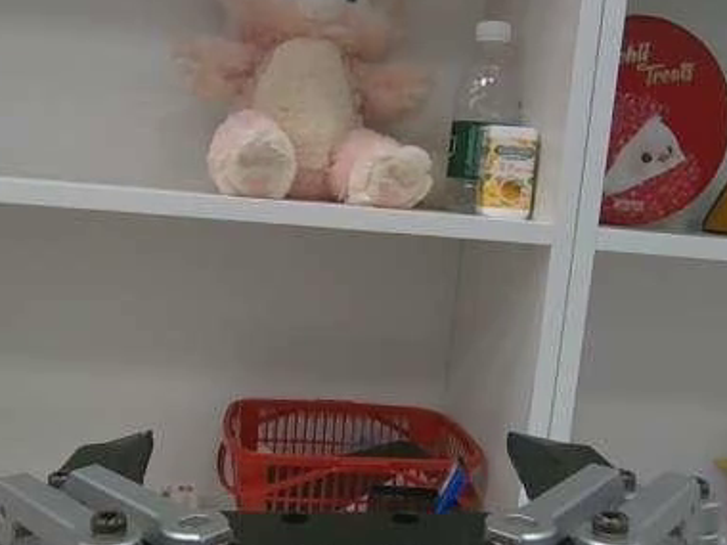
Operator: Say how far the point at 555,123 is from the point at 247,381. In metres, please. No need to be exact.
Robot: 0.44
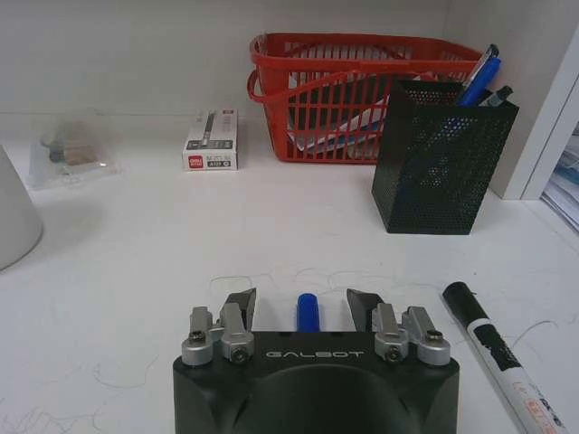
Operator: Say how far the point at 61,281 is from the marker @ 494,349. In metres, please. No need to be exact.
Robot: 0.28
